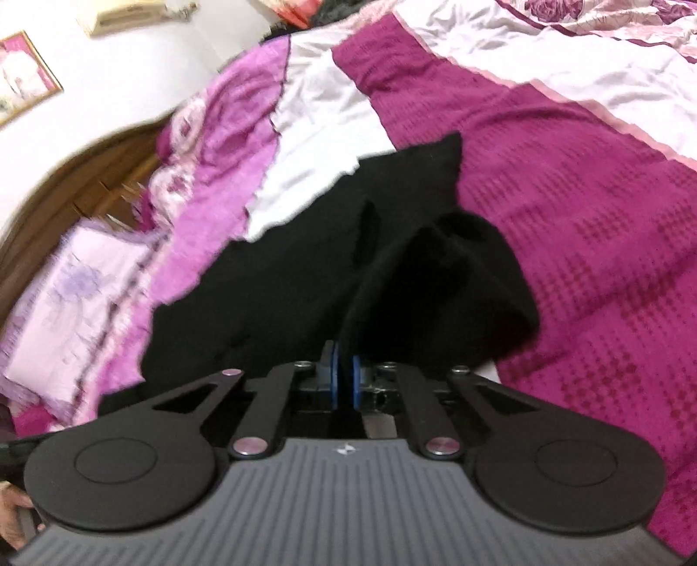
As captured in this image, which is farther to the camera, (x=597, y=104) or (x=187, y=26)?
(x=187, y=26)

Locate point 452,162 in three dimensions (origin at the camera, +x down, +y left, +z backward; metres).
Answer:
(-0.099, -0.094, -0.269)

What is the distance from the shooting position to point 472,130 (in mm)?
292

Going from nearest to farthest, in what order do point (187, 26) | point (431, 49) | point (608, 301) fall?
point (608, 301) → point (431, 49) → point (187, 26)

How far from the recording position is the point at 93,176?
114.0cm

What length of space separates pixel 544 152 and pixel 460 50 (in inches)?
16.87

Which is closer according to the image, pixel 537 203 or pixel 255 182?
pixel 537 203

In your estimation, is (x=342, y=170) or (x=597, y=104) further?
(x=342, y=170)

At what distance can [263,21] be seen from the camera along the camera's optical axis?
206.4 centimetres

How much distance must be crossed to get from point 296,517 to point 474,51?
652 mm

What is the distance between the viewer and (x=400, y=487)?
0.045 meters

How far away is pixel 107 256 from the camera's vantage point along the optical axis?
3.120 feet

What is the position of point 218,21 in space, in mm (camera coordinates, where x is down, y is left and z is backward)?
(-2194, 1124, -2043)

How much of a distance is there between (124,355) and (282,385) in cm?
61.2

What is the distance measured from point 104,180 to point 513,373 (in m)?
1.700

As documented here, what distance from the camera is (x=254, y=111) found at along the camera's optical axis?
3.133 ft

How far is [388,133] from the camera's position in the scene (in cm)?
43.8

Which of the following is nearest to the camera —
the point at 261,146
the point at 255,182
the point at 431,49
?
the point at 431,49

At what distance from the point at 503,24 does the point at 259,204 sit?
1.914ft

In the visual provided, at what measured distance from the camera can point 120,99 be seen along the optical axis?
4.460ft

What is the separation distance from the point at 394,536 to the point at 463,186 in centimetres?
25.8

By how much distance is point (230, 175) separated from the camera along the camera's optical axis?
0.948 metres

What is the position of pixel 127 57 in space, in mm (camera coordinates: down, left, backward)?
(-1440, 1465, -1428)
